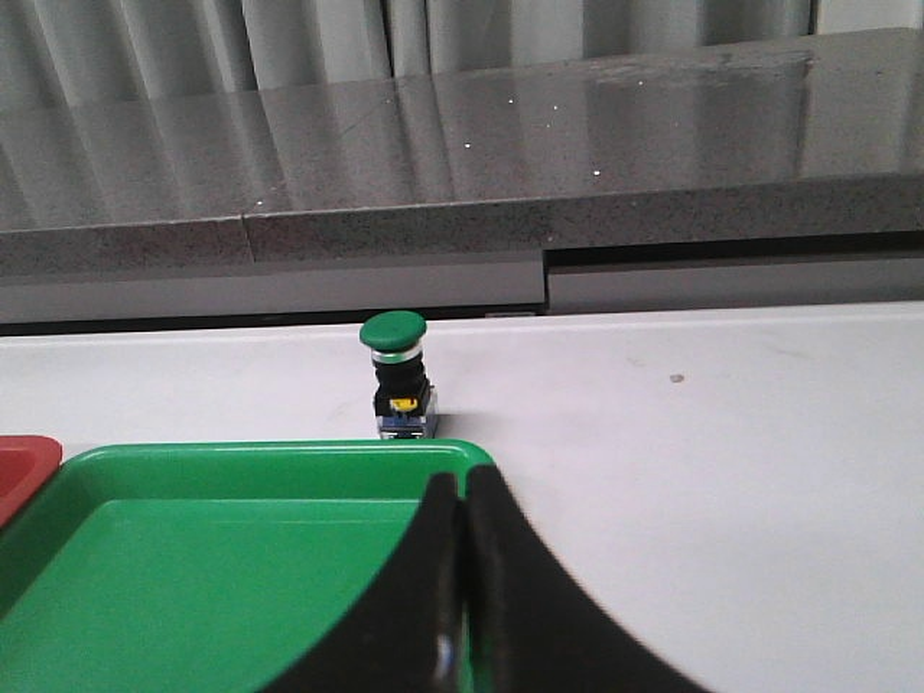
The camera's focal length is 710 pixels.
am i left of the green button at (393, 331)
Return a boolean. false
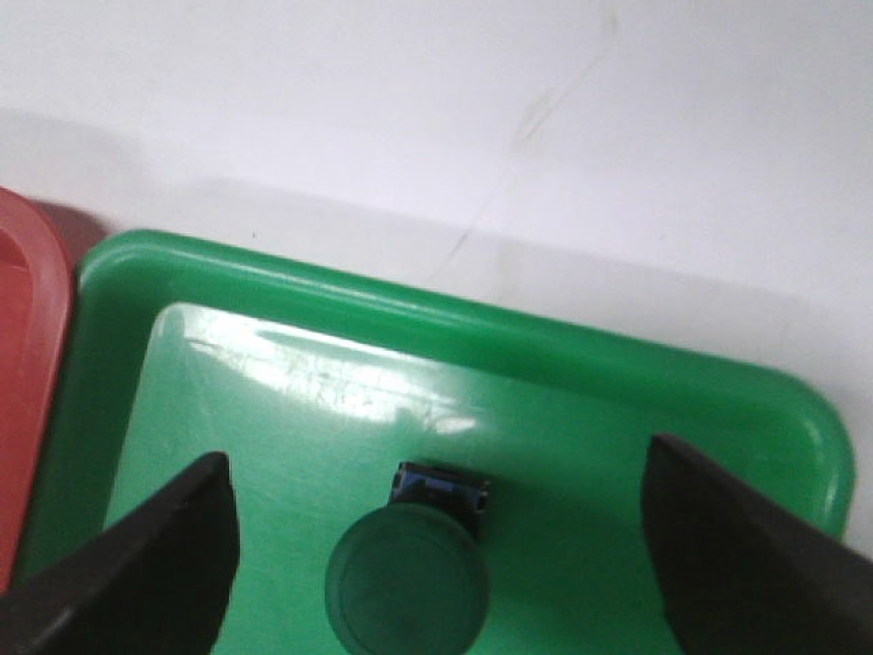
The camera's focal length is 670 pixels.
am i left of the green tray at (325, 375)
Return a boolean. false
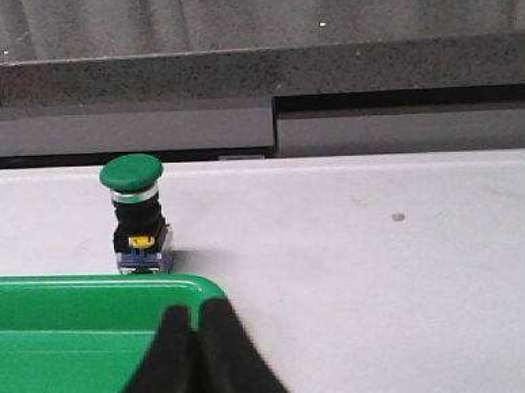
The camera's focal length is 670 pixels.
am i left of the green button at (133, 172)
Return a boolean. false
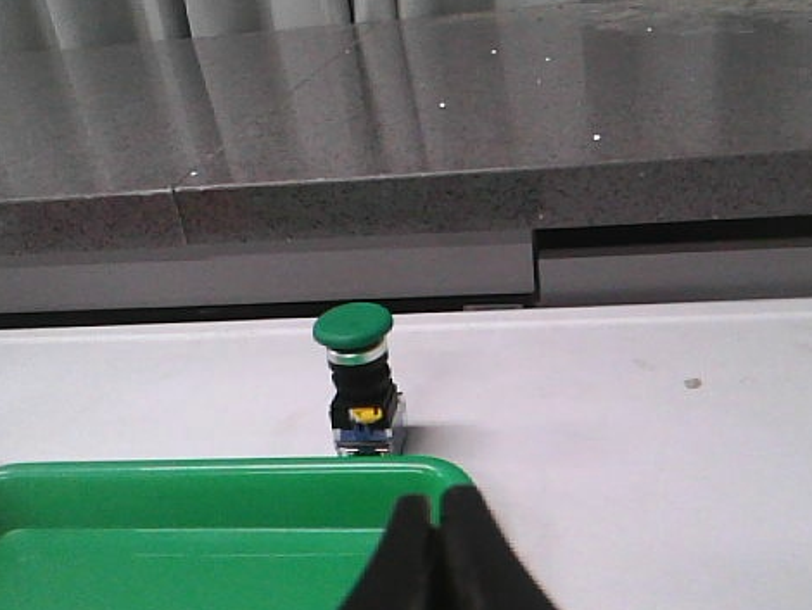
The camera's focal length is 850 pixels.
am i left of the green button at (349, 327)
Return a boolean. false
